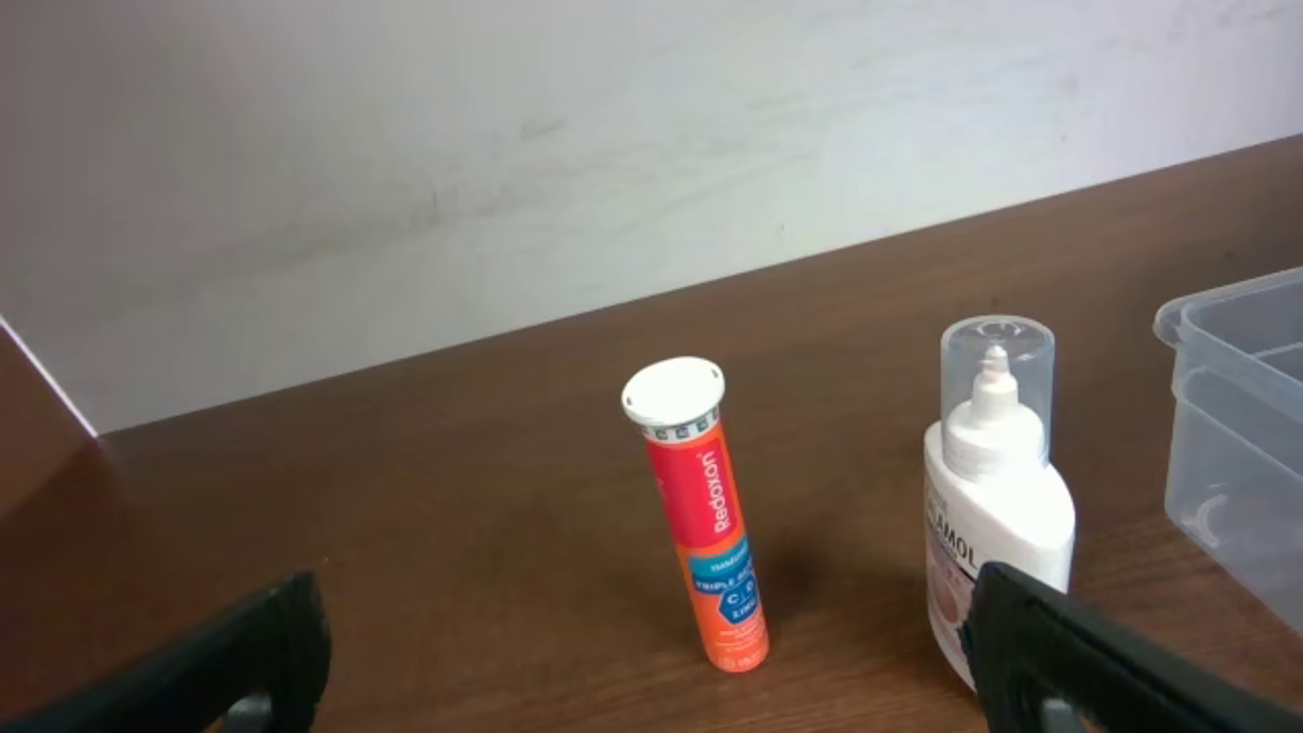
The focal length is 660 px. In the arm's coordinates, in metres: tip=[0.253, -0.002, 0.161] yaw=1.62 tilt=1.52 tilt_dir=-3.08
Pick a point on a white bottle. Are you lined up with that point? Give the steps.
White bottle: at (998, 505)
Where the gripper would land, going straight down: below the picture
Gap right in the picture ~ 0.089 m
Gap up in the picture ~ 0.087 m
Picture right, in the arm's axes = (cos(yaw), sin(yaw)) = (cos(1.62), sin(1.62)) = (-0.049, 0.999)
Picture up, in the arm's axes = (-sin(yaw), cos(yaw)) = (-0.999, -0.049)
Move = gap right * picture right + gap up * picture up = 0.089 * (-0.049, 0.999) + 0.087 * (-0.999, -0.049) = (-0.091, 0.085) m
New position = tip + move = (0.253, -0.002) + (-0.091, 0.085) = (0.162, 0.083) m
Length of the move = sqrt((-0.091)**2 + 0.085**2) = 0.125 m
Lined up (within 0.02 m)? 0.125 >= 0.02, so no
